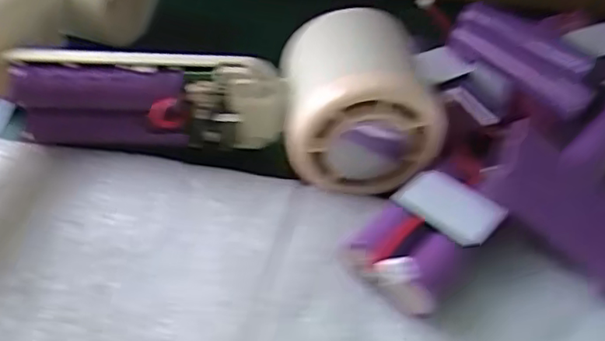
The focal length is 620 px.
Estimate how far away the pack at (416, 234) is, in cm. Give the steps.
Opposite edges: (464, 184), (379, 291)
Physical size: about 4.7 cm
Size in pixels = sqrt((464 - 379)^2 + (291 - 184)^2) = 137 px
Distance = focal length * physical size / size in pixels = 620 * 4.7 / 137 = 21.3 cm
